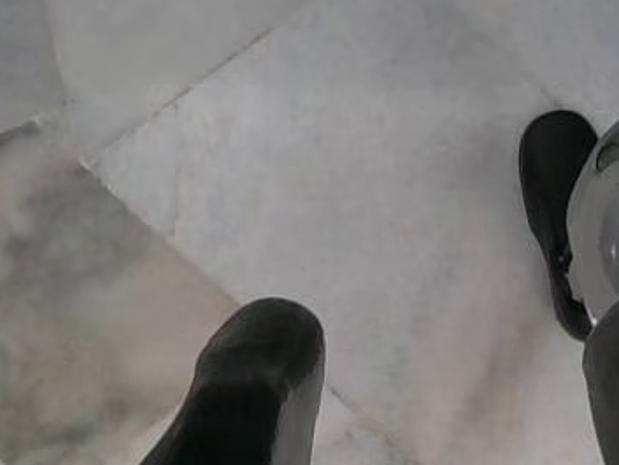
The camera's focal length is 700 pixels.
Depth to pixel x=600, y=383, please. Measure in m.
about 0.094 m
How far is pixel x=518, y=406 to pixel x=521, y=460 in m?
about 0.053 m
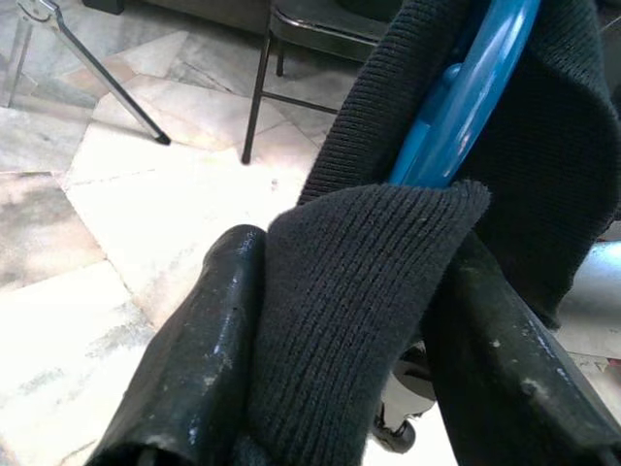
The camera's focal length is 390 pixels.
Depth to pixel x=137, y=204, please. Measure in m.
about 0.899 m
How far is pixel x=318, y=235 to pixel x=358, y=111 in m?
about 0.033 m
